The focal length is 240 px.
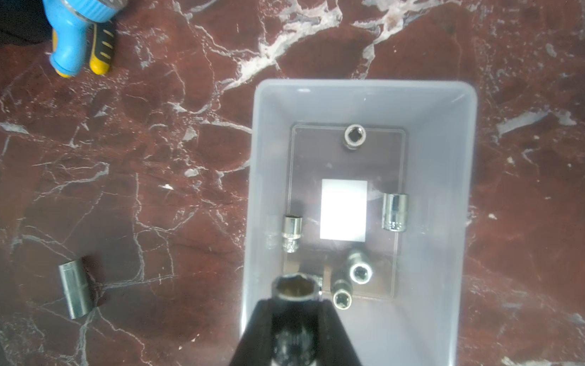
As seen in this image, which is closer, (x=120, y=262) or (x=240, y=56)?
(x=240, y=56)

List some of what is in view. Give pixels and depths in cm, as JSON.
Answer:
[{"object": "socket", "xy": [295, 287], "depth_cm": 8.5}]

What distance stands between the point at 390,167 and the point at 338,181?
4.1 cm

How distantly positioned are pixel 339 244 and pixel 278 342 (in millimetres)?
124

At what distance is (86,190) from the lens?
0.758ft

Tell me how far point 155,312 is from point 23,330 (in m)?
0.155

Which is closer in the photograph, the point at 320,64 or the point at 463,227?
the point at 463,227

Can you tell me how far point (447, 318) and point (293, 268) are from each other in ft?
0.366

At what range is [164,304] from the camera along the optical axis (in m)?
0.223

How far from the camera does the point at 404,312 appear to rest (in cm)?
17.6

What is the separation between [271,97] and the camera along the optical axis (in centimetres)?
13.2

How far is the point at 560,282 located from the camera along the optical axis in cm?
17.4

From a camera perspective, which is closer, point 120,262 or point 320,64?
point 320,64

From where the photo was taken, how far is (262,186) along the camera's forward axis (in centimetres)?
14.1

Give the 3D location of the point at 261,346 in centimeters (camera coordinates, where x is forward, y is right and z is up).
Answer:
(7.1, -0.9, -4.4)

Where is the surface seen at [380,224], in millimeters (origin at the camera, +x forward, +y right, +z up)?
(189, 69, -30)

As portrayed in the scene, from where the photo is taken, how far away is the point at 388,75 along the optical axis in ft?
0.606

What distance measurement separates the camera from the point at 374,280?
0.193 metres
